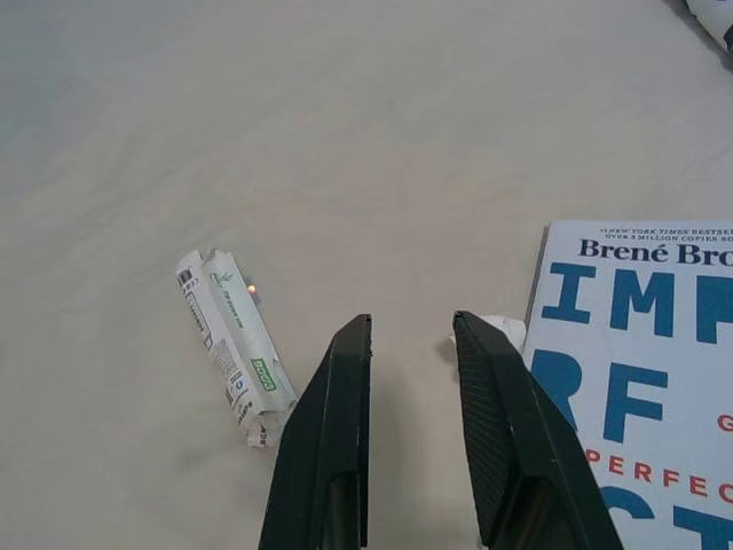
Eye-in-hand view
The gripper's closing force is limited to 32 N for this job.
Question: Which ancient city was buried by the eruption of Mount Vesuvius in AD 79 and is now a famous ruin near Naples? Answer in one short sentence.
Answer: The city was Pompeii.

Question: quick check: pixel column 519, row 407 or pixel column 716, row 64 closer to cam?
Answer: Pixel column 519, row 407.

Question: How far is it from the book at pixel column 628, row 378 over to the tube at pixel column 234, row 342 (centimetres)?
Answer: 21.5 cm.

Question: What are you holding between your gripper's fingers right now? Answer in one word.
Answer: Nothing

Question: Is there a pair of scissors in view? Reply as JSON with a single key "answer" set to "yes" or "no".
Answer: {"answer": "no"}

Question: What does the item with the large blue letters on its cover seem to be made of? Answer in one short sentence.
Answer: It seems to be made of paper.

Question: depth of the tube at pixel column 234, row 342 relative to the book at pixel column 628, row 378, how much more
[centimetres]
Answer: 5.7 cm.

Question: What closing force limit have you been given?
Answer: 32 N

